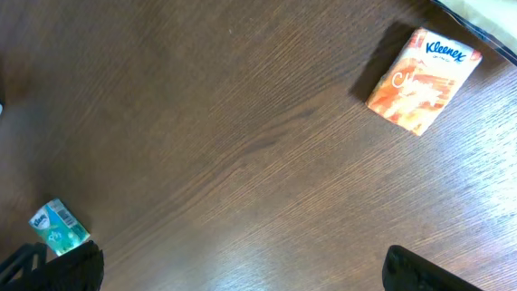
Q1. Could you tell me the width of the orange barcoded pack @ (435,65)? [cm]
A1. about 5.2 cm

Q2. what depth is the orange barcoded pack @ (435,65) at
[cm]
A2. about 23.3 cm

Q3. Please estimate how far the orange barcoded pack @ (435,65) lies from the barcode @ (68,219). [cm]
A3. about 48.6 cm

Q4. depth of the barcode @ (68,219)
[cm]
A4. about 43.0 cm

